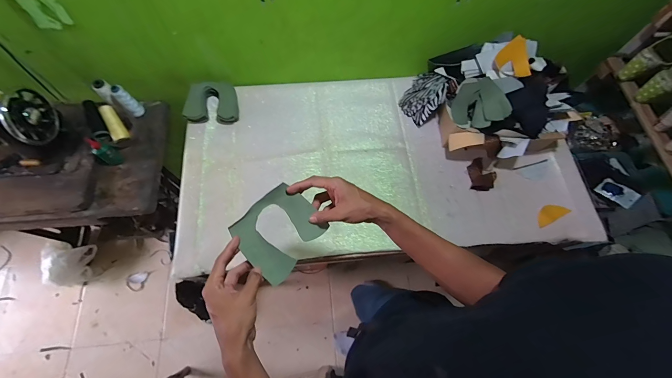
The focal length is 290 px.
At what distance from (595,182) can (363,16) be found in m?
0.898

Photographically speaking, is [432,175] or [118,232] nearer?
[432,175]

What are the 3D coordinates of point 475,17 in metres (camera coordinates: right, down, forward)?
(0.419, -0.515, 0.865)

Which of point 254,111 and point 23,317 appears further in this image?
point 23,317

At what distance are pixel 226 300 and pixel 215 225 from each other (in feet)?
1.511

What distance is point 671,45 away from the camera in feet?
2.398

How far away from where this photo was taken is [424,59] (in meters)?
0.955

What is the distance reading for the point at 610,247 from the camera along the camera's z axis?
864 millimetres

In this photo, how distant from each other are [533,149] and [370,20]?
2.032 feet

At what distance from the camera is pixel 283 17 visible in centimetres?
76.5

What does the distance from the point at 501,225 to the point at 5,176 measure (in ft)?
4.727

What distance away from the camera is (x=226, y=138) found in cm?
90.6

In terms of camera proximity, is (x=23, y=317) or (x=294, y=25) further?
(x=23, y=317)

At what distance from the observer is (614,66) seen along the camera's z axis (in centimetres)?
87.5

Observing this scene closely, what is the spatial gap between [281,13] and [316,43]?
129 millimetres

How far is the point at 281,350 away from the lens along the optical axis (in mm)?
1357

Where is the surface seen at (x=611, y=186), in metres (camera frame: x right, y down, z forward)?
(0.863, -0.007, 0.903)

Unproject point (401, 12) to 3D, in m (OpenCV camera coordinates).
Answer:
(0.183, -0.491, 0.803)

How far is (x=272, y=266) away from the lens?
18.36 inches

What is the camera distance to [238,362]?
36.8 cm

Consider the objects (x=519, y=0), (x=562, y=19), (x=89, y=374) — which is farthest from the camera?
(x=89, y=374)

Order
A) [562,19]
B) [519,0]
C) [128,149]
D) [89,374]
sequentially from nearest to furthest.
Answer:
[519,0] < [128,149] < [562,19] < [89,374]

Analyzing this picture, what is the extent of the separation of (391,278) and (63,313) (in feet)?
5.253
